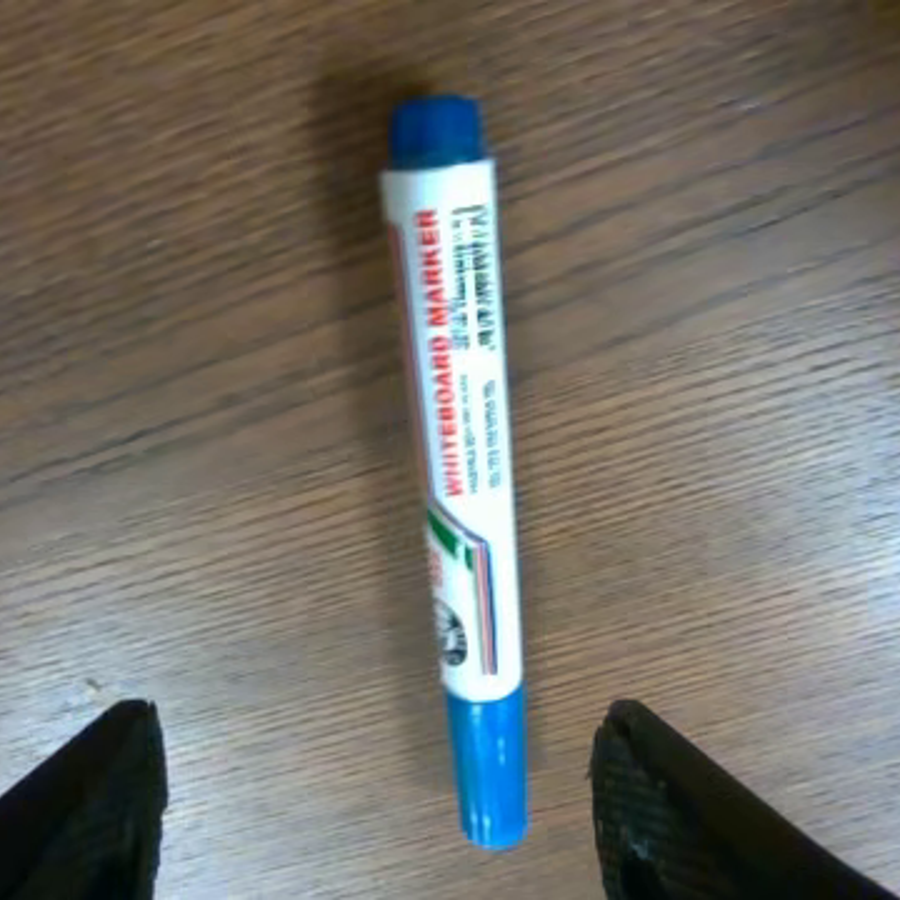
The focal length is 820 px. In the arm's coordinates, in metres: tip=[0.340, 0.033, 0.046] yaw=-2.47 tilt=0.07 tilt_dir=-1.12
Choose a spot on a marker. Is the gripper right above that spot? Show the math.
Marker: pixel (466, 451)
Where the gripper would land: (379, 520)
Error right in the image ≈ 0.013 m
Error up in the image ≈ 0.019 m
Image right, in the arm's axes = (cos(yaw), sin(yaw)) = (cos(-2.47), sin(-2.47)) = (-0.783, -0.622)
Image up, in the arm's axes = (-sin(yaw), cos(yaw)) = (0.622, -0.783)
Move = error right · image right + error up · image up = 0.013 · (-0.783, -0.622) + 0.019 · (0.622, -0.783) = (0.002, -0.023) m
Target = tip + move = (0.340, 0.033) + (0.002, -0.023) = (0.342, 0.010) m
Distance to move = √(0.002² + (-0.023)²) = 0.023 m
Lined up (within 0.02 m)? 0.023 ≥ 0.02, so no
